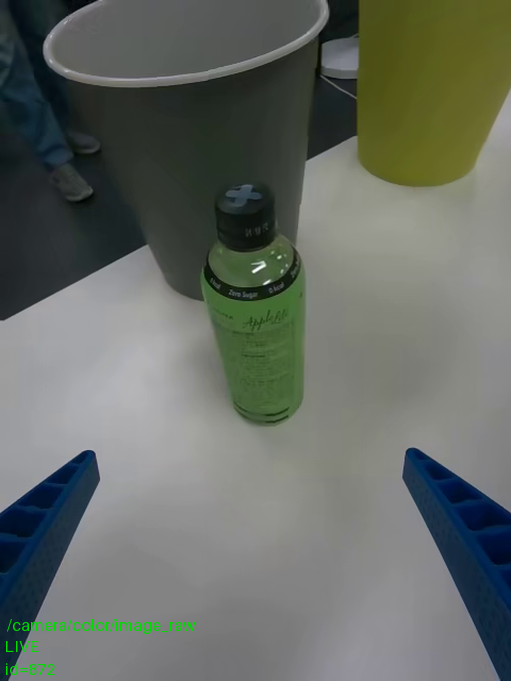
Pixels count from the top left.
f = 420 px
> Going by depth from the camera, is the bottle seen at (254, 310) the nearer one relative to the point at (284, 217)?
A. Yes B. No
A
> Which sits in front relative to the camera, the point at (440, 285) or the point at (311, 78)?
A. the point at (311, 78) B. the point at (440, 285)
A
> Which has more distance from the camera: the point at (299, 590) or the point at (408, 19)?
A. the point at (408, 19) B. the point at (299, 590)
A
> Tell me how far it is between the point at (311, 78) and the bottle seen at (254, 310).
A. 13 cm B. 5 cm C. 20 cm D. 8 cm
C
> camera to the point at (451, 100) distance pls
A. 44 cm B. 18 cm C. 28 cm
A
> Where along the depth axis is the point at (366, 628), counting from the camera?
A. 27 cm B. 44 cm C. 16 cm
A
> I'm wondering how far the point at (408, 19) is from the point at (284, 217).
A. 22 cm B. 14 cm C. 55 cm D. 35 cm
A
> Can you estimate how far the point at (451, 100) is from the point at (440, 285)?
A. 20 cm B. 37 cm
A
